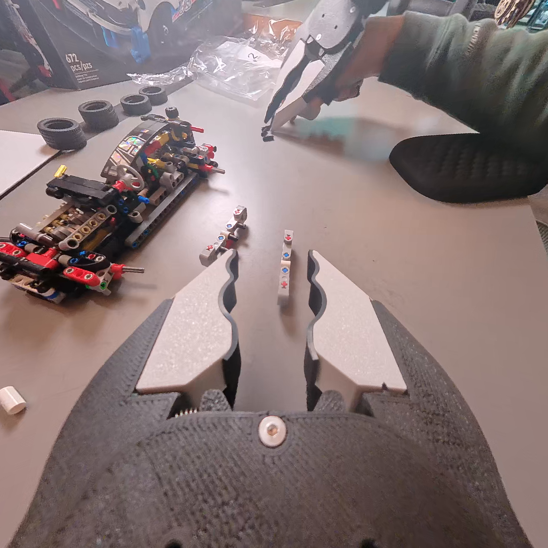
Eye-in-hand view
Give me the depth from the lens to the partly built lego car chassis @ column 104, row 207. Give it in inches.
Approximately 7.4 inches.

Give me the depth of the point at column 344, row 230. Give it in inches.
Approximately 9.4 inches.

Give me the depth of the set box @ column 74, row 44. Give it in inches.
Approximately 14.6 inches.

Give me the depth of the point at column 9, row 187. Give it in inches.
Approximately 9.8 inches.

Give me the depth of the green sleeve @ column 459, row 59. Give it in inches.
Approximately 10.7 inches.

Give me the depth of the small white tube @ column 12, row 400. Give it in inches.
Approximately 5.4 inches.

